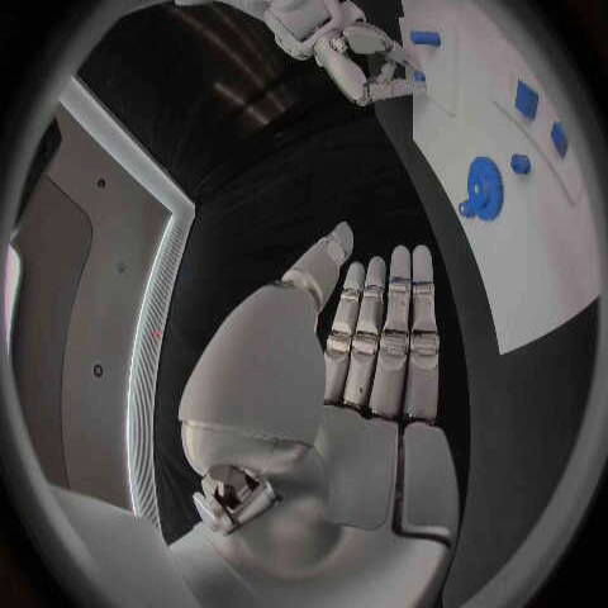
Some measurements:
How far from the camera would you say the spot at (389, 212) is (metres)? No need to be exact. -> about 0.71 m
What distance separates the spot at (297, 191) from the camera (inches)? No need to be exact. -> about 38 in
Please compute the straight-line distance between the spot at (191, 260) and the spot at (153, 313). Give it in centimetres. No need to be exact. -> about 50 cm
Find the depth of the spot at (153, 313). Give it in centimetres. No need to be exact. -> about 112 cm
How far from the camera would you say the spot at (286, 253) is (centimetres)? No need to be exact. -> about 87 cm
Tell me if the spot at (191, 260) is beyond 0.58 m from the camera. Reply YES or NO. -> YES
